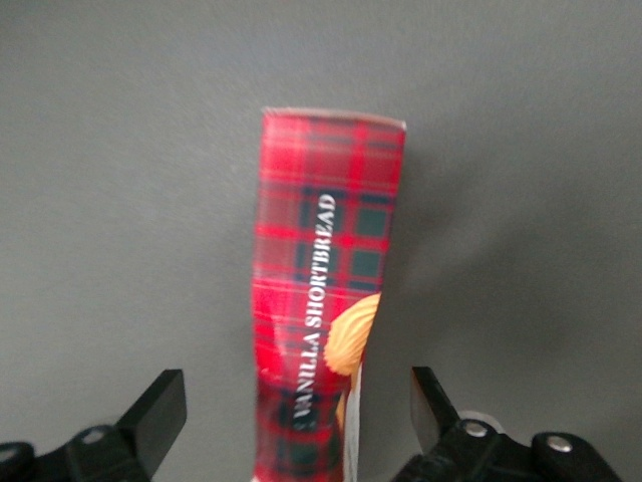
Input: According to the camera on the gripper, do we move up or down to point at the red cookie box at pixel column 326, row 291? Tell me briefly.
Output: Up, as the camera sees it.
Input: Sideways, where's the red cookie box at pixel column 326, row 291 compared to the fingertips, in meters? Reply in plain English.
Output: For the red cookie box at pixel column 326, row 291: 0.013 m to the right.
Input: If I'm looking through this camera, how far away is the red cookie box at pixel column 326, row 291, in meters? Answer in a sentence.
Output: The camera is 0.116 m from the red cookie box at pixel column 326, row 291.
